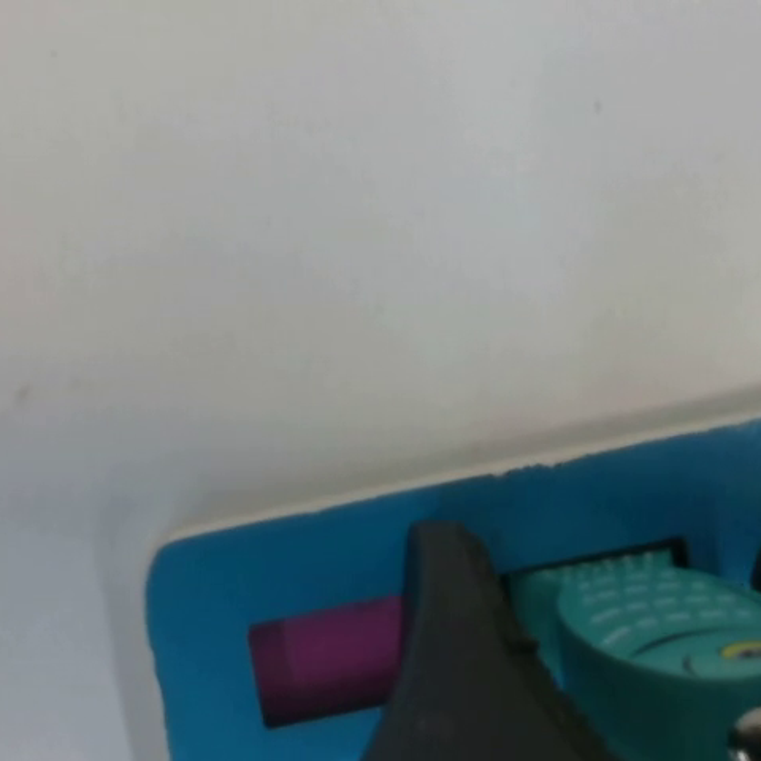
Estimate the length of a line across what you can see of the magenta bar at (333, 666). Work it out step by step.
Real size ≈ 1.4 cm
Edges: (322, 610), (343, 712)
Apparent size = √((343 − 322)² + (712 − 610)²) = 104 px
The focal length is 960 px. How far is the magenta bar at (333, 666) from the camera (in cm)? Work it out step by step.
Distance = focal length × real size / apparent size = 960 × 1.4 / 104 = 12.9 cm
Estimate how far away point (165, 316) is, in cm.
13.0
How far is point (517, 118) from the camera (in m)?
0.13
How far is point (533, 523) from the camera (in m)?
0.12
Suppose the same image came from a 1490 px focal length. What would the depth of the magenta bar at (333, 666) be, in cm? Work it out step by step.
Distance = focal length × real size / apparent size = 1490 × 1.4 / 104 = 20.1 cm
